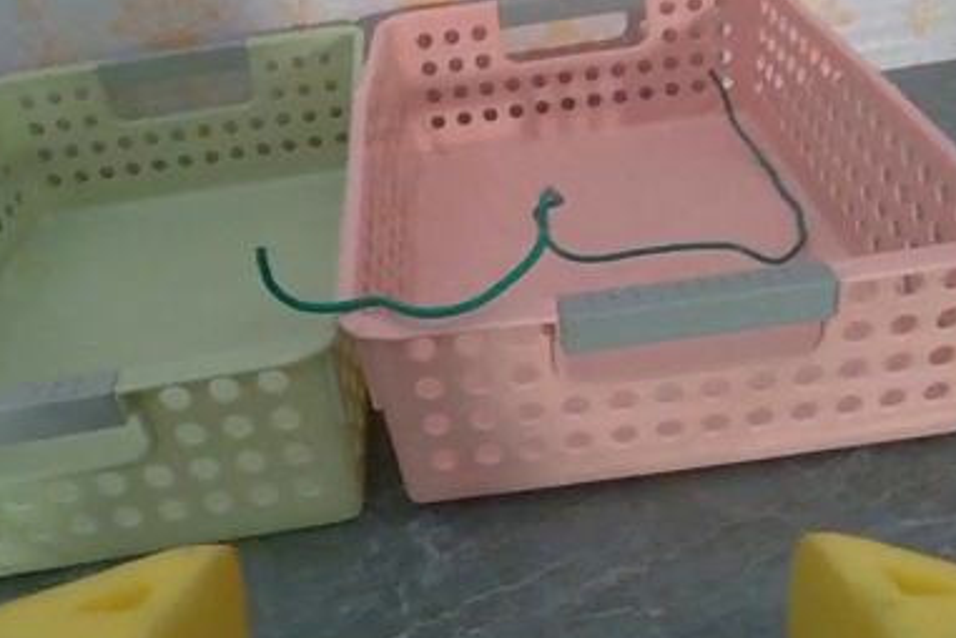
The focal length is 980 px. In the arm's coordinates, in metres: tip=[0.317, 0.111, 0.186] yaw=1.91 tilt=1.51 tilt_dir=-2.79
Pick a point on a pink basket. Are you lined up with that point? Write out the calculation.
Pink basket: pixel (681, 360)
Where the gripper would land if it went straight down: below the image
Offset right in the image ~ 0.035 m
Offset up in the image ~ 0.172 m
Image right, in the arm's axes = (cos(yaw), sin(yaw)) = (cos(1.91), sin(1.91)) = (-0.333, 0.943)
Image up, in the arm's axes = (-sin(yaw), cos(yaw)) = (-0.943, -0.333)
Move = offset right * image right + offset up * image up = 0.035 * (-0.333, 0.943) + 0.172 * (-0.943, -0.333) = (-0.174, -0.024) m
New position = tip + move = (0.317, 0.111) + (-0.174, -0.024) = (0.143, 0.087) m
Length of the move = sqrt((-0.174)**2 + (-0.024)**2) = 0.176 m
Lined up (within 0.02 m)? 0.176 >= 0.02, so no
